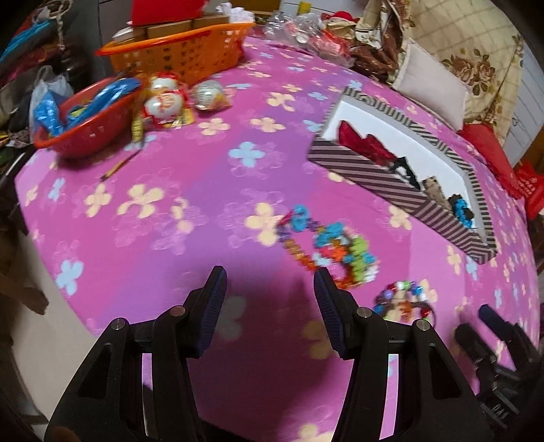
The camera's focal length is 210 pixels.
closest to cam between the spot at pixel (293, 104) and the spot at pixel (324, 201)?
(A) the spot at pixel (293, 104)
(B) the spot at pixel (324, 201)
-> (B)
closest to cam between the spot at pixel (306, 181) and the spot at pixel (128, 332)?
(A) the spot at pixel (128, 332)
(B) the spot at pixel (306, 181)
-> (A)
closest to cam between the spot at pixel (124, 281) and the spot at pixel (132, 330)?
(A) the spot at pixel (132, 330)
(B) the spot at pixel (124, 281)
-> (A)
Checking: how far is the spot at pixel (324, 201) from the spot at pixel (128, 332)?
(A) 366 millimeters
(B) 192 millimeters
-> (B)
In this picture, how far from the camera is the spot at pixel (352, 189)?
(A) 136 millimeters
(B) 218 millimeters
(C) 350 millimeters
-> (B)
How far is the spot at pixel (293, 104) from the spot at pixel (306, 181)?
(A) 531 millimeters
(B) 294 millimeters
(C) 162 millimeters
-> (C)
